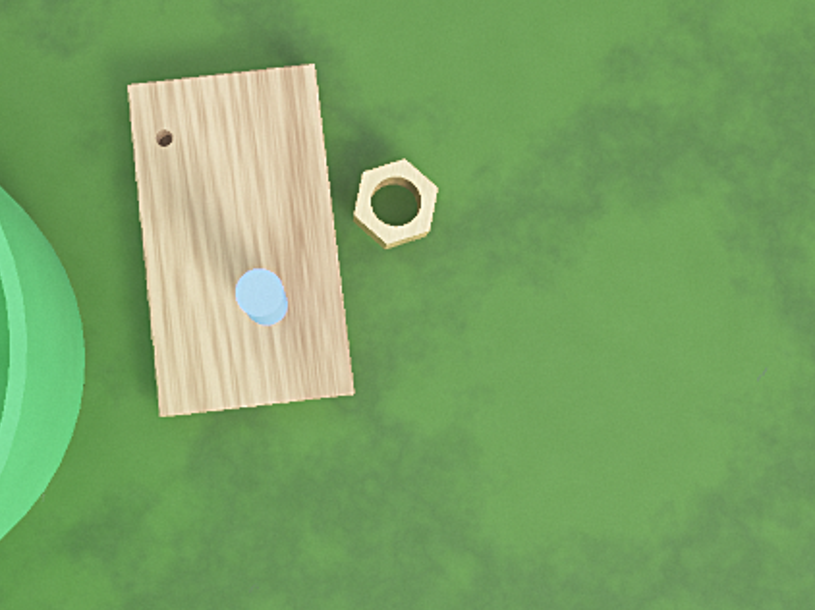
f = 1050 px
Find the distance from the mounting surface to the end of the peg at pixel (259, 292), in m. 0.04
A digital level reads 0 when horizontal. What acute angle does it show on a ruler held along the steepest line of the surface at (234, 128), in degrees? 0
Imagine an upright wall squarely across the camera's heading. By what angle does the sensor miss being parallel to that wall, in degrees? 83
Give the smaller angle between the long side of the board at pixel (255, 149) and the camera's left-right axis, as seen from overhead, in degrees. 83
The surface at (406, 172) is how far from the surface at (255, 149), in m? 0.05
